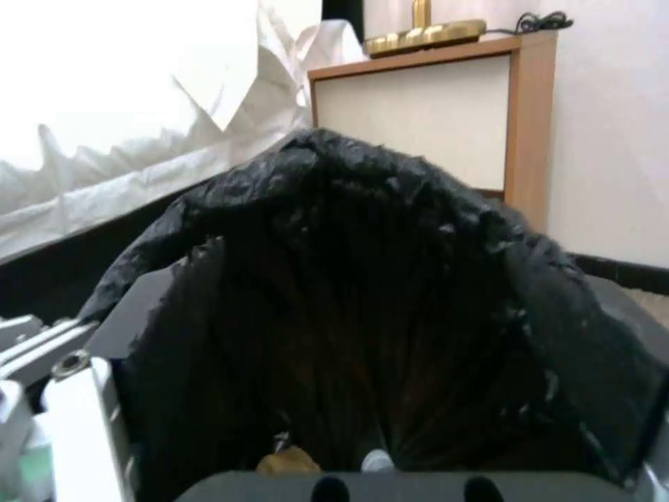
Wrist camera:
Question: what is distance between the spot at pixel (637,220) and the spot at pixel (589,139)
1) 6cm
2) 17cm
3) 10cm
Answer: 2

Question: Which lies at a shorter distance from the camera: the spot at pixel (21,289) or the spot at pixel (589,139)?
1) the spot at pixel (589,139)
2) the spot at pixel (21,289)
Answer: 2

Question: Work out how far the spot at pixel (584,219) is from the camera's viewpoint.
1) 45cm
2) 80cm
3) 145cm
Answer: 2

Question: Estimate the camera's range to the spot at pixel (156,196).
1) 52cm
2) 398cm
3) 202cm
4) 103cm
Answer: 1

